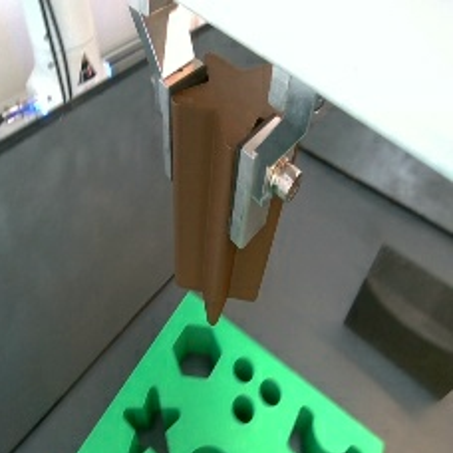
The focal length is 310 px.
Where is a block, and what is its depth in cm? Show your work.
Location: (382, 304)
Opposite edges: (387, 355), (444, 283)
Size in pixels = √((444 - 387)² + (355 - 283)²) = 92 px
Actual size ≈ 11.0 cm
Distance = focal length · actual size / size in pixels = 310 · 11.0 / 92 = 37.1 cm
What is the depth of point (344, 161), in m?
0.563
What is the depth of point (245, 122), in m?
0.126
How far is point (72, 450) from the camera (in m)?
0.339
